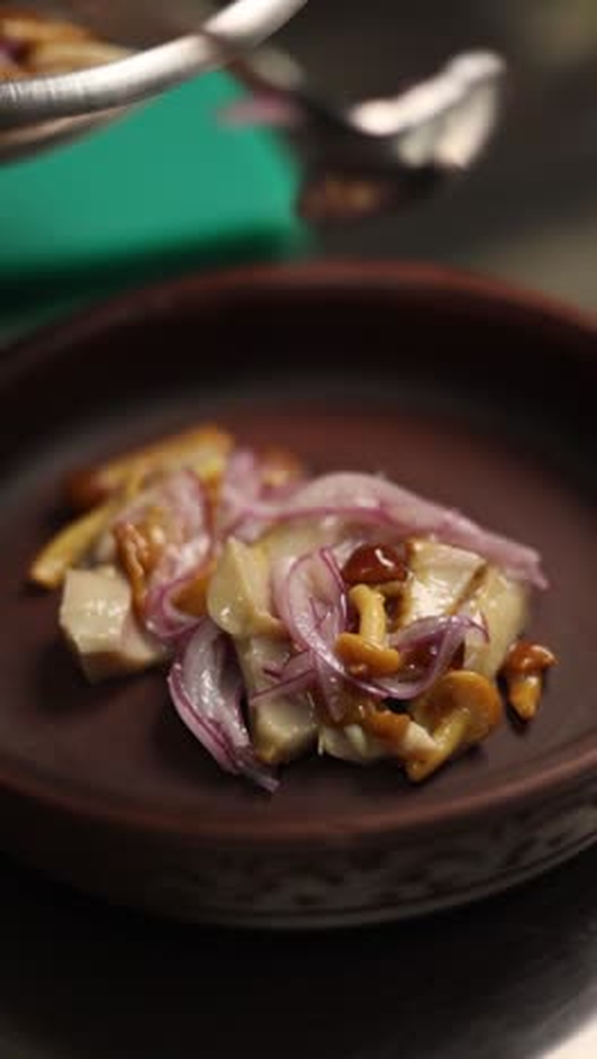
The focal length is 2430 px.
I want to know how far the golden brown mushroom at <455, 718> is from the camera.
55 cm
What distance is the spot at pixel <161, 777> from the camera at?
56 cm
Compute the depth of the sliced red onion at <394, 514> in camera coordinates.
59 cm
